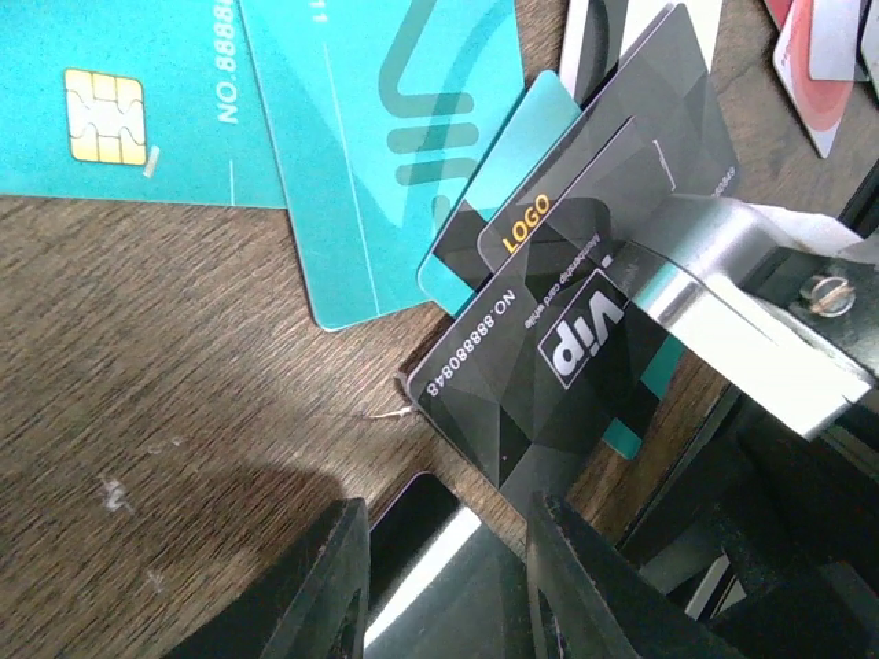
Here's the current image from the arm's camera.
Reading the objects left to right like words in a sentence, does the black VIP card at x=523, y=385 come after or before the teal card at x=389, y=96?
Answer:
after
If a loop walks image rows from top to bottom, which of the teal card at x=389, y=96 or the black VIP card at x=523, y=385 does it hit first?
Answer:
the teal card
Moving the center of a region of interest from the teal card at x=389, y=96 over to the black VIP card at x=523, y=385, is the horizontal move to the right or left?
Answer:
right
If the robot collected items in top-down order as shown in the photo, which of the teal card at x=389, y=96 or the black VIP card at x=523, y=385 would be collected earlier?
Answer:
the teal card
